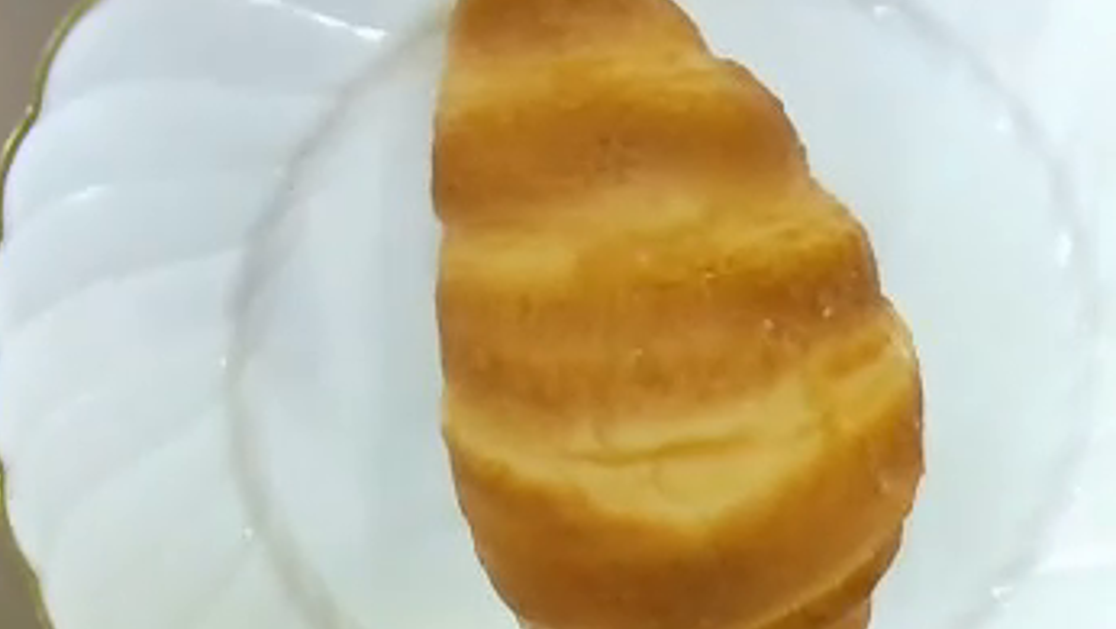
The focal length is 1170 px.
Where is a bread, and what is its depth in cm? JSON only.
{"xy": [659, 375], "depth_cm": 14.5}
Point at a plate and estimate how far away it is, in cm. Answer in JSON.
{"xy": [162, 366], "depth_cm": 17.2}
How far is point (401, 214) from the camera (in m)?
0.170
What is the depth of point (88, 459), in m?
0.175
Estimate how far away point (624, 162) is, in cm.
14.3
